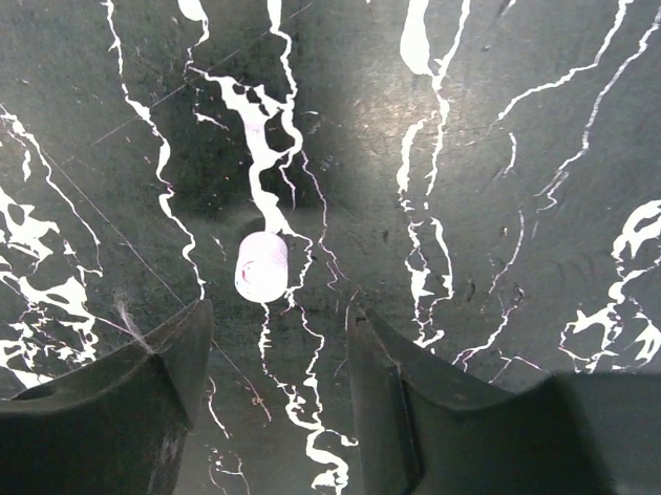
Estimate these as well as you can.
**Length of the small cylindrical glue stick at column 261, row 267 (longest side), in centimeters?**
about 3 cm

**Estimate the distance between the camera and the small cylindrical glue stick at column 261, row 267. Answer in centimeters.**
about 17 cm

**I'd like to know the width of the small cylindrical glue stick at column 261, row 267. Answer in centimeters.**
about 2 cm

